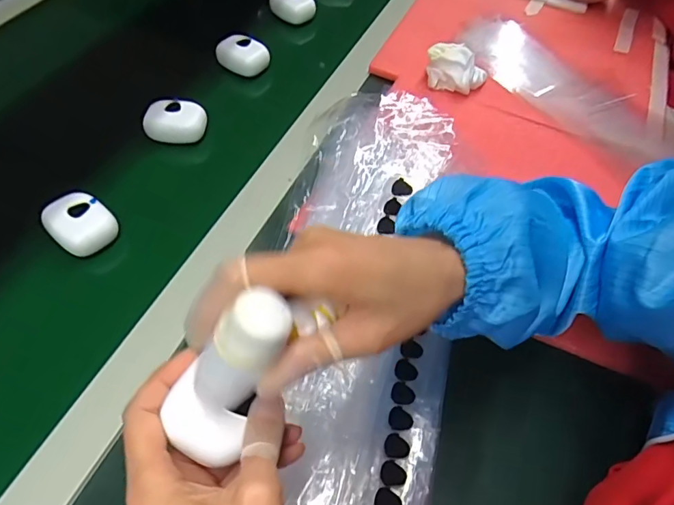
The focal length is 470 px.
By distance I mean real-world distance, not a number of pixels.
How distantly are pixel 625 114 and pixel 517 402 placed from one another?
0.378 meters

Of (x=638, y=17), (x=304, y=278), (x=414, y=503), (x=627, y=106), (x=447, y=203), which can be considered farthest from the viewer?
(x=638, y=17)

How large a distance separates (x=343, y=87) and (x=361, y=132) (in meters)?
0.309

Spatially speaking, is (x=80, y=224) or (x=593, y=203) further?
(x=80, y=224)

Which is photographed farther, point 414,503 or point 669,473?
point 414,503

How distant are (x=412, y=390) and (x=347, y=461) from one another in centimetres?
7.0

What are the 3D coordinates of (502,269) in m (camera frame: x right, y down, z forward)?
(0.082, 0.008, 0.230)

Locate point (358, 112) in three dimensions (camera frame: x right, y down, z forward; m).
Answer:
(0.020, -0.125, 0.432)

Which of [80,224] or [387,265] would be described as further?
[80,224]

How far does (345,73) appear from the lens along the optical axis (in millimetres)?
691

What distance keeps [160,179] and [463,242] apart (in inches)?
15.19

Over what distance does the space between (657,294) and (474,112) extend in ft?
1.092

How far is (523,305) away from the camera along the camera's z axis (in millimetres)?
238

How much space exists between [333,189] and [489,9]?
16.63 inches

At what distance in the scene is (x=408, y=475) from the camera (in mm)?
308

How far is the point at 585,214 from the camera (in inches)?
12.41

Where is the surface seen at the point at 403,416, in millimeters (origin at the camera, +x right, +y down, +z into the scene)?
(47, 117, 330)

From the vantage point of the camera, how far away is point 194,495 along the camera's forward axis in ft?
0.637

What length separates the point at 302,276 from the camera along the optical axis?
7.69 inches

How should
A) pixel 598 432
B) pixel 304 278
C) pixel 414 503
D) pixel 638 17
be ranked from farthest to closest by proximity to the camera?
pixel 638 17
pixel 598 432
pixel 414 503
pixel 304 278

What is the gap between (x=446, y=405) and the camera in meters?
0.342

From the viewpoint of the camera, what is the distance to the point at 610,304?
0.952 feet

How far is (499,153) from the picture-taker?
0.490 metres
